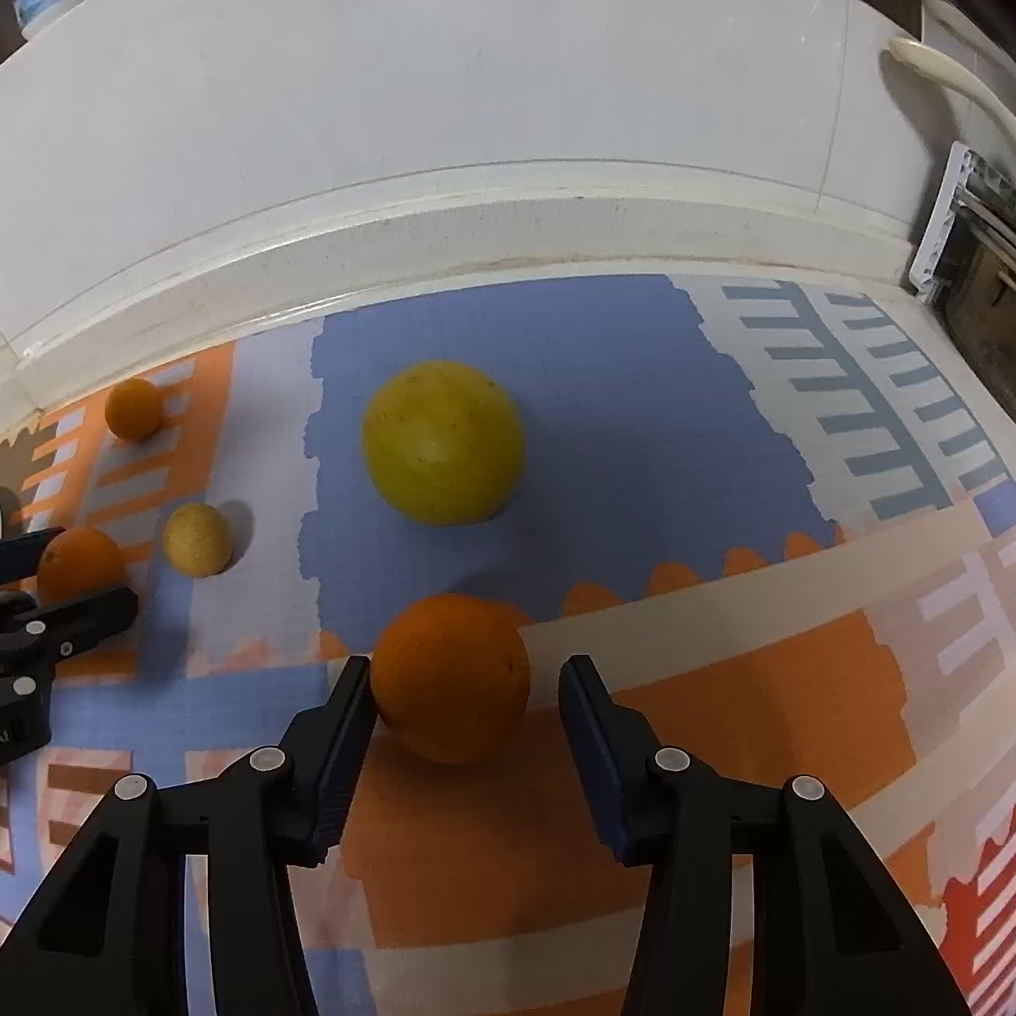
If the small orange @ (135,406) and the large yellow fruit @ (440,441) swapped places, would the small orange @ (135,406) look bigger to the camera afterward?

yes

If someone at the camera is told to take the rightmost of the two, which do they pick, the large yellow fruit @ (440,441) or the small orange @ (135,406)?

the large yellow fruit

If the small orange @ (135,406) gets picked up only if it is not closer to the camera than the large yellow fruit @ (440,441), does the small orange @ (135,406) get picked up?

yes

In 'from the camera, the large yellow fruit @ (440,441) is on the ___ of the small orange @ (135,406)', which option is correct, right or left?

right

